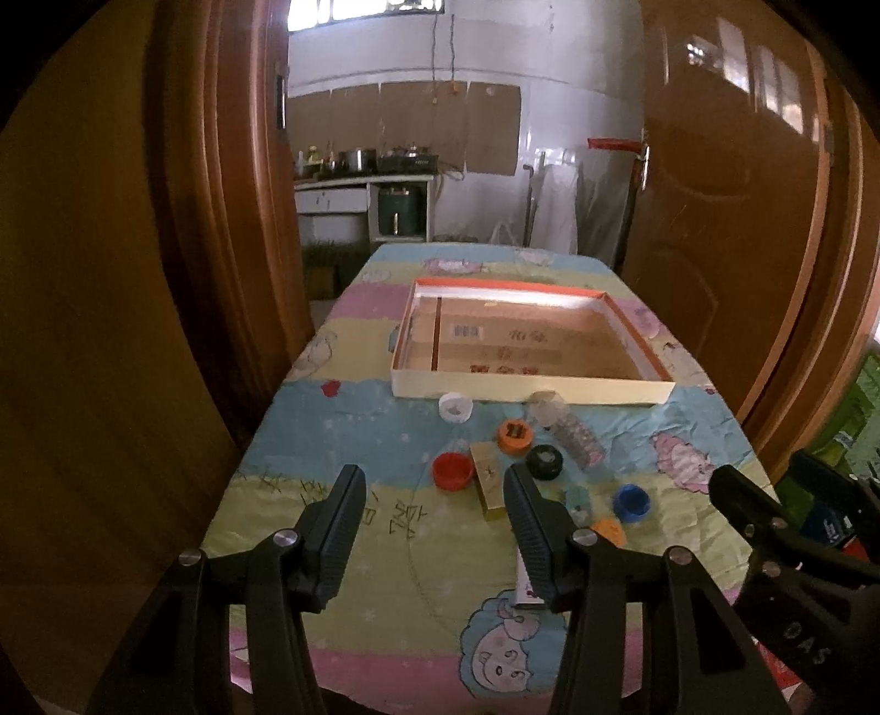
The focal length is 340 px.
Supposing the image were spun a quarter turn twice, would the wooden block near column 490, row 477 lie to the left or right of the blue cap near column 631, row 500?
right
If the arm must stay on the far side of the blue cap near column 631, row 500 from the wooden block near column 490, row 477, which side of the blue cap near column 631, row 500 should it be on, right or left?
right
